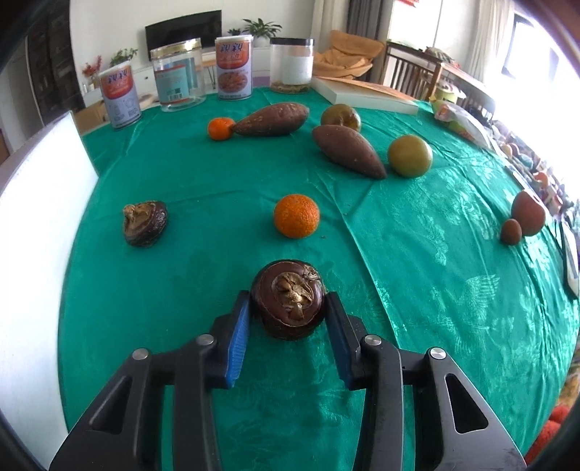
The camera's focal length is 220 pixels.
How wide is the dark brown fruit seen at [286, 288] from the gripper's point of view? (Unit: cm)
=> 3.7
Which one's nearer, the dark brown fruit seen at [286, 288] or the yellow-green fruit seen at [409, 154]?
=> dark brown fruit
